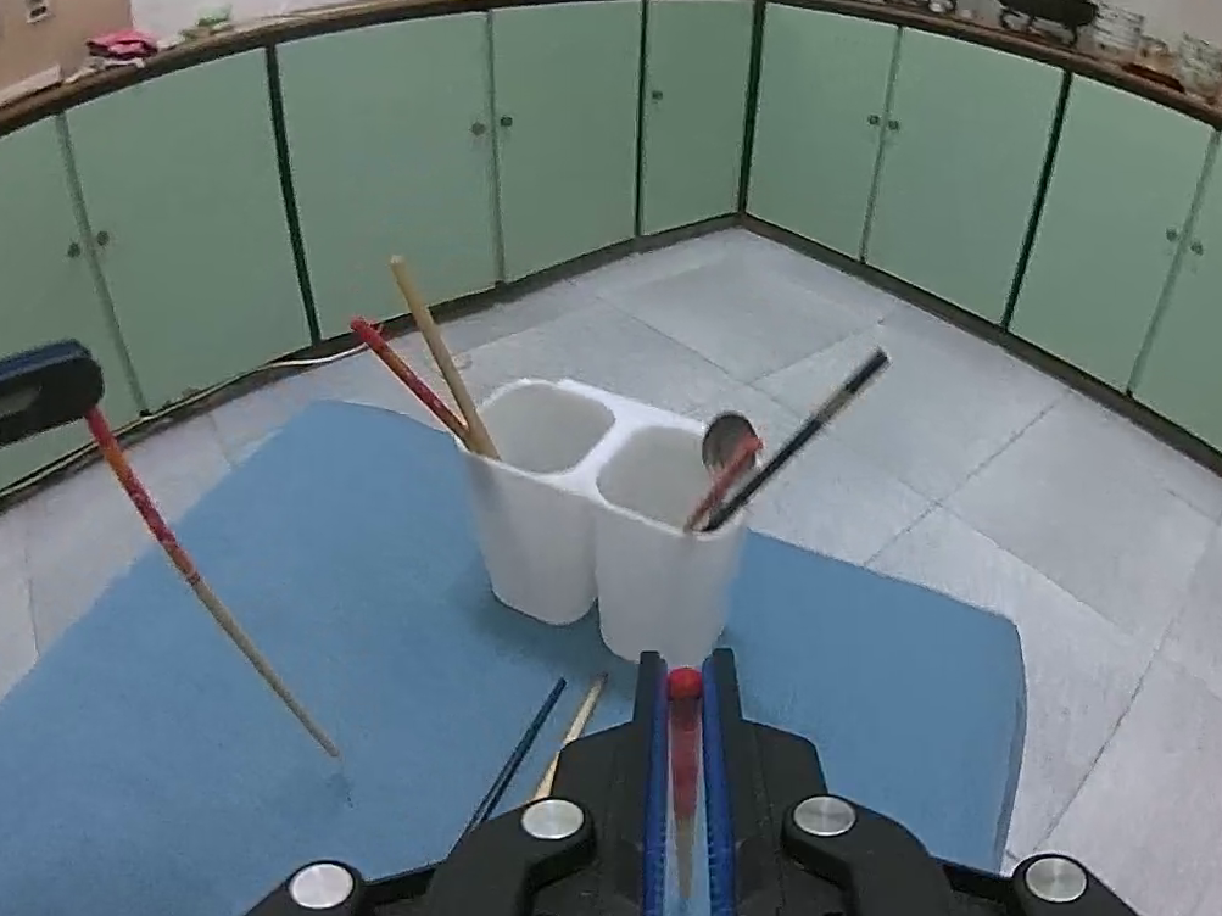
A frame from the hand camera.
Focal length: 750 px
The distance between the camera and the twin white holder comes out to 34.6 centimeters.
Width-wise, the twin white holder comes in at 14.2 centimeters.
The red-tipped chopstick near (374, 340) appears at a camera distance of 29.2 centimeters.
